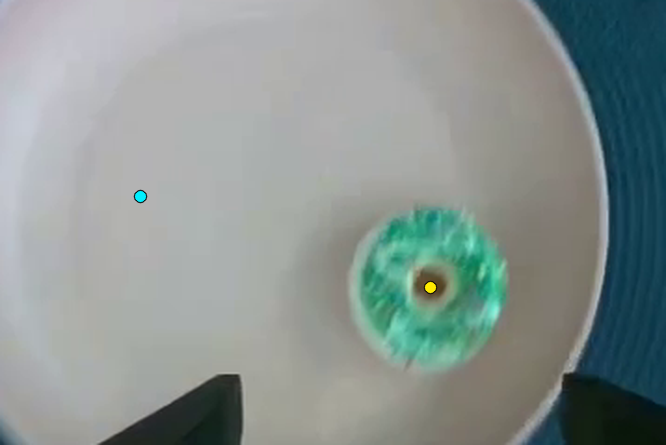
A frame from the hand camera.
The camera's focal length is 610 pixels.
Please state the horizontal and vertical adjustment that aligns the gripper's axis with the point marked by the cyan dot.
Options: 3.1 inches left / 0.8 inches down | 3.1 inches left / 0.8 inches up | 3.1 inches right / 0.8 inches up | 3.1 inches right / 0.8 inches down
3.1 inches left / 0.8 inches up
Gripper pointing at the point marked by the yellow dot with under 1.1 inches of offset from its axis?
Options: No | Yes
Yes
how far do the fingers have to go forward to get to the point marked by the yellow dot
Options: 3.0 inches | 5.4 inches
3.0 inches
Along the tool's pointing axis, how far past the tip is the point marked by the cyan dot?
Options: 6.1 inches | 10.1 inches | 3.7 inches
3.7 inches
